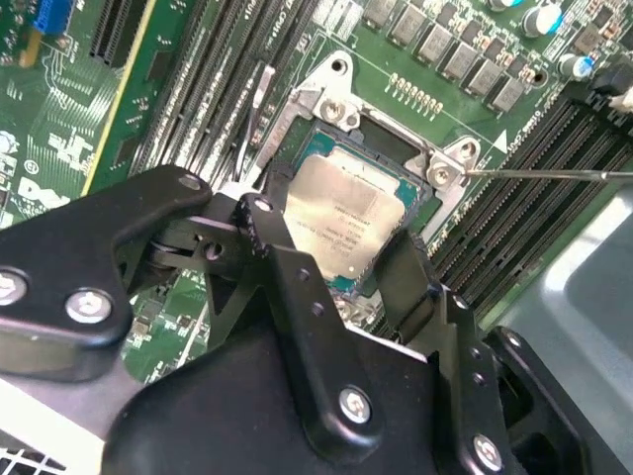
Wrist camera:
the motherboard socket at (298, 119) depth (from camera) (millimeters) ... 140
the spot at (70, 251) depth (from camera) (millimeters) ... 67
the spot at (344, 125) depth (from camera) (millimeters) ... 139
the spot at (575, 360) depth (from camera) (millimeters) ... 142
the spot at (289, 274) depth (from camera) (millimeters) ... 86
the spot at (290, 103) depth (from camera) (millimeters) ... 138
